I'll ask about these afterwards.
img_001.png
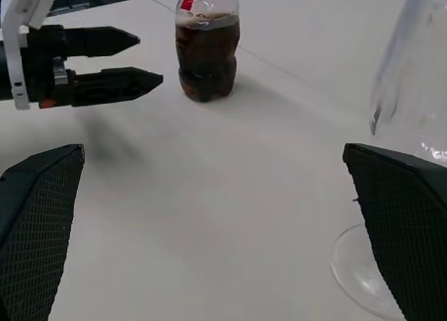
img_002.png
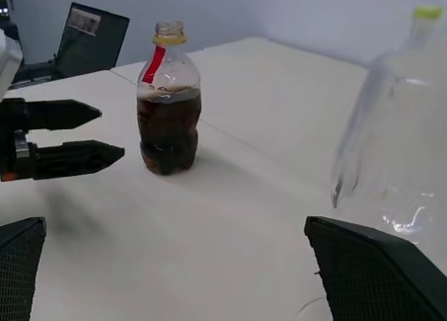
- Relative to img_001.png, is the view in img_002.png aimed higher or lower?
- higher
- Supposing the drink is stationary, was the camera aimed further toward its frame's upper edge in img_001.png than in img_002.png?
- no
